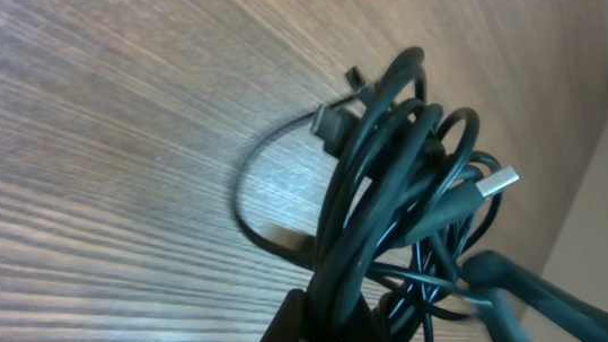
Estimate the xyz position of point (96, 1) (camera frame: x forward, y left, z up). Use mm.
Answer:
(157, 85, 70)

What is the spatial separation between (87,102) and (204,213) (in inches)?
3.25

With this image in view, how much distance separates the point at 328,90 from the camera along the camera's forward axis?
9.75 inches

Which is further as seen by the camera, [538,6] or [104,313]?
[538,6]

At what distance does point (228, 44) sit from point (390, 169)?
0.14 m

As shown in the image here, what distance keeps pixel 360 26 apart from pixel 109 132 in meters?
0.17

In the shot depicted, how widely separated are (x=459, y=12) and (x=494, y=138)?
0.580 feet

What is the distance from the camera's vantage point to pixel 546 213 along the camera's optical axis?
0.66 meters

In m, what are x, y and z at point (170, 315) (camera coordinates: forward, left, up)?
(0.217, 0.078, -0.085)

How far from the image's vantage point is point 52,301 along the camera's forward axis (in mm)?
176

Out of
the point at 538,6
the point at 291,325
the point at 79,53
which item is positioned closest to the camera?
the point at 291,325

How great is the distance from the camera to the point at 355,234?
0.09 metres

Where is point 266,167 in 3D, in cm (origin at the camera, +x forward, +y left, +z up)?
(23.3, 2.3, 0.2)

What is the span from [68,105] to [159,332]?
0.441 ft

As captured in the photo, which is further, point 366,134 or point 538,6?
point 538,6

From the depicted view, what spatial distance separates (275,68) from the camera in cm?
21.7

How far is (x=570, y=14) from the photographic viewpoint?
477 millimetres

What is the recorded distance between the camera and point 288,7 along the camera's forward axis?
0.21 m

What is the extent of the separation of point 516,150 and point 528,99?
0.226 ft

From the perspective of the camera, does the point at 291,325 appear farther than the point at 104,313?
No

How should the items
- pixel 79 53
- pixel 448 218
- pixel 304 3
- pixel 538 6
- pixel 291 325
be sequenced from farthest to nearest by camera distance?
pixel 538 6 → pixel 304 3 → pixel 79 53 → pixel 448 218 → pixel 291 325

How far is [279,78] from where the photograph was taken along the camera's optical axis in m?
0.22

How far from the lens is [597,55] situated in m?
0.60
